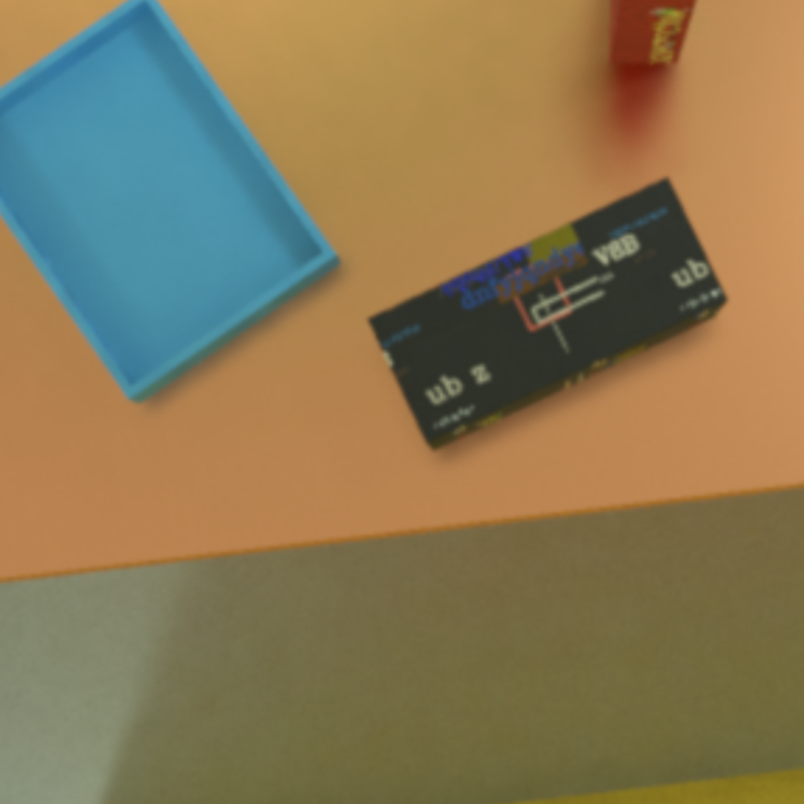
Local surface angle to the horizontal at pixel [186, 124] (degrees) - 0°
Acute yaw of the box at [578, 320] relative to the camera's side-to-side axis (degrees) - 25°
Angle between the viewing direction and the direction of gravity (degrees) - 8°
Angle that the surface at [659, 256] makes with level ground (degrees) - 0°
